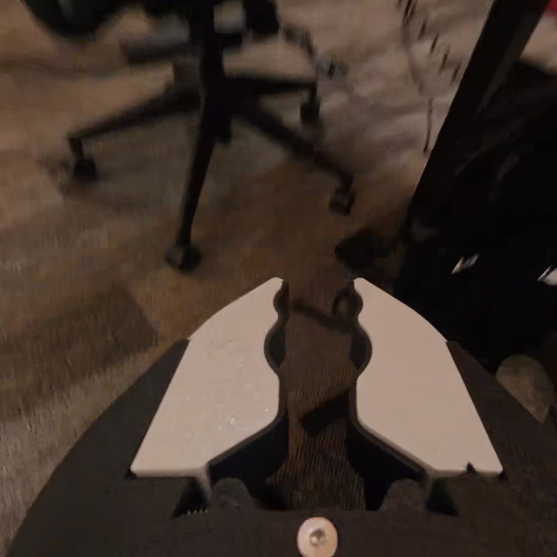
From the viewpoint of this photo, the spot at pixel x=260, y=427 is 2.7 inches away.
From the viewpoint of this photo, the spot at pixel x=78, y=480 is 2.5 inches away.
From the viewpoint of this photo, the spot at pixel x=234, y=449 is 2.6 inches away.
From the viewpoint of this photo, the spot at pixel x=184, y=72 is 39.5 inches away.
